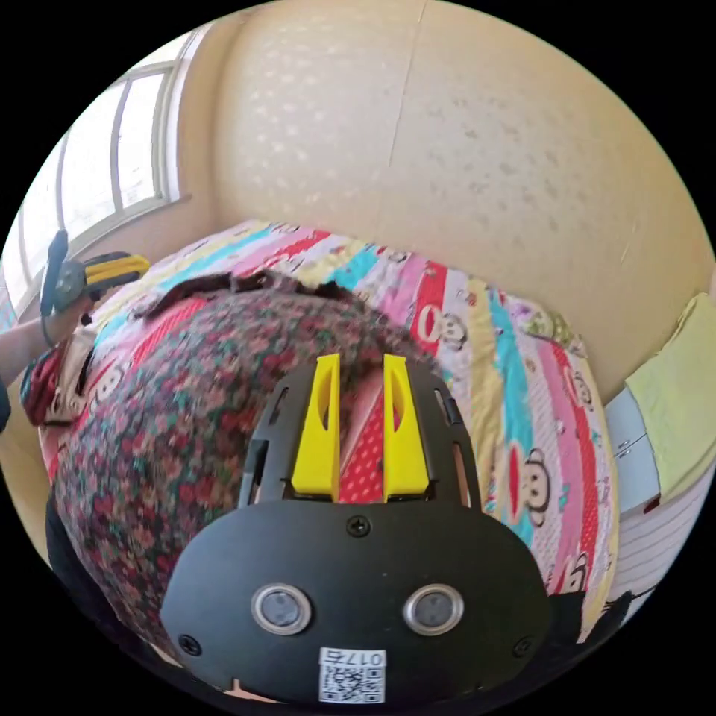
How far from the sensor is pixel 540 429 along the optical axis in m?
0.435

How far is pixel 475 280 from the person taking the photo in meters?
0.952

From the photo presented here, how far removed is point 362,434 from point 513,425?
1.304 feet

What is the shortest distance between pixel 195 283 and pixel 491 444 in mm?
1009

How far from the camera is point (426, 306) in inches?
28.41

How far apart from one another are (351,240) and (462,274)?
624mm

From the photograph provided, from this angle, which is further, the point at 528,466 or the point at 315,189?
the point at 315,189

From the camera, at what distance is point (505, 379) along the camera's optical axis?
541 millimetres

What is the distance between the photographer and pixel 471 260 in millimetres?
921

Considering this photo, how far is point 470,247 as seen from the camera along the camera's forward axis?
875mm

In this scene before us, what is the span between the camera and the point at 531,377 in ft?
1.857

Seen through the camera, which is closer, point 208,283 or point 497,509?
point 497,509

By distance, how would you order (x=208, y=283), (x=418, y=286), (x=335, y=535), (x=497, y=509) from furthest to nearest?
1. (x=418, y=286)
2. (x=208, y=283)
3. (x=497, y=509)
4. (x=335, y=535)

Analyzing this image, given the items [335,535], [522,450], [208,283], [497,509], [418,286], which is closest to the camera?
[335,535]

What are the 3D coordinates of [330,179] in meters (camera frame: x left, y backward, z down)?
(0.152, -0.867, -1.023)

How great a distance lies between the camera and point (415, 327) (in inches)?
25.02

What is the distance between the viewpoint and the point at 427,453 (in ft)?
0.225

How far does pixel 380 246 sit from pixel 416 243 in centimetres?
19.9

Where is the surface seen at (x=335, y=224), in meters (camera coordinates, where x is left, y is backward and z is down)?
(0.136, -1.059, -0.829)

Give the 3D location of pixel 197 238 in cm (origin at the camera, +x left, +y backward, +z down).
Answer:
(124.4, -114.1, -98.8)

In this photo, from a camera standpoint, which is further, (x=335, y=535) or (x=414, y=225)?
(x=414, y=225)

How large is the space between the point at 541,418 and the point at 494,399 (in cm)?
18.5

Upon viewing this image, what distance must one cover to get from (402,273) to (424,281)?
0.103 m
